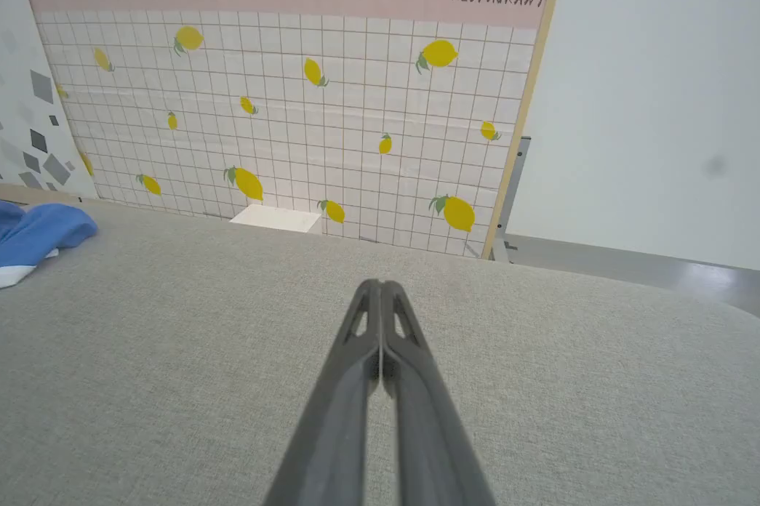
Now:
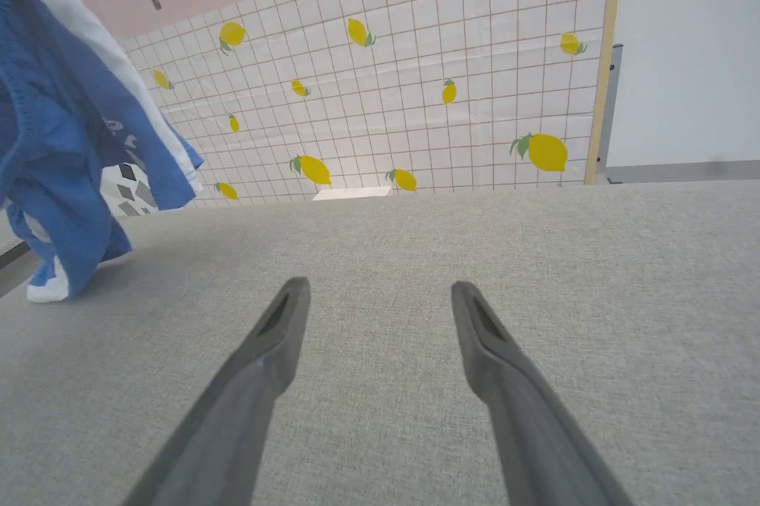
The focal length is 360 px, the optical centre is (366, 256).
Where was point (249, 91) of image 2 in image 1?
[196, 95]
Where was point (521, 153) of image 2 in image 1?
[438, 210]
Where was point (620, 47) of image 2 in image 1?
[529, 139]
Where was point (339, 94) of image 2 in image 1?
[285, 121]
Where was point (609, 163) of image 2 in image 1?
[507, 230]
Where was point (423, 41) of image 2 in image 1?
[370, 96]
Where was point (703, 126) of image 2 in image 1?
[580, 215]
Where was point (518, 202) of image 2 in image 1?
[417, 264]
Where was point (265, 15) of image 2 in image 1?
[226, 31]
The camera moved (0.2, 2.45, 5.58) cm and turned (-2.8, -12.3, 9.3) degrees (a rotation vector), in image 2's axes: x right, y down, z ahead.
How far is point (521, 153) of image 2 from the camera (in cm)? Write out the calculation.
Same point in image 1: (438, 210)
Lens distortion: small
Without the rotation = (438, 210) rotated by (2.8, 12.3, -9.3) degrees = (513, 170)
Disparity in y = 170 - 153 = 17 px
Pixels from centre = 170 - 256 = -86 px
Depth = (focal length · move down - pixels from centre · move ahead) / disparity = (360 · 2.45 - (-86) · 5.58) / 17 = (882 - (-479.88)) / 17 = 1361.88 / 17 = 80.1 cm
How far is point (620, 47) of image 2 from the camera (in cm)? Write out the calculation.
Same point in image 1: (529, 139)
Lens distortion: too large to triangulate
Depth ≈ 76.4 cm
